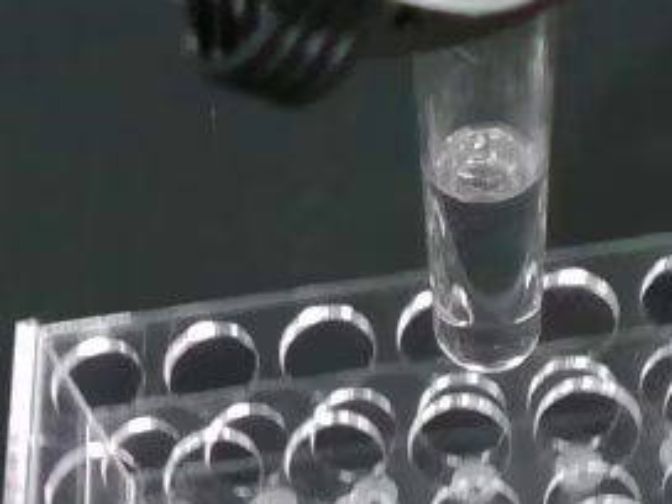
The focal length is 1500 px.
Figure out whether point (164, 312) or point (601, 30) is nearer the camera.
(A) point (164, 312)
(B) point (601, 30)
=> A
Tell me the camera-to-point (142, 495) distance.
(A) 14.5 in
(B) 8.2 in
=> A
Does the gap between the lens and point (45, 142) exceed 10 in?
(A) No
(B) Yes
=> B
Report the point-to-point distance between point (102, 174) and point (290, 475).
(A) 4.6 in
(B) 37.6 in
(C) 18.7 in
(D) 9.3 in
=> A
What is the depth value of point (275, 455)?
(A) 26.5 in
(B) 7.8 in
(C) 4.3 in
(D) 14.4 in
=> D
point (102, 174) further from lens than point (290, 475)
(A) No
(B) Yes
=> B
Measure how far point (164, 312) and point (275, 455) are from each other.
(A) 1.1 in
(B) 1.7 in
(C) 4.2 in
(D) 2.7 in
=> B
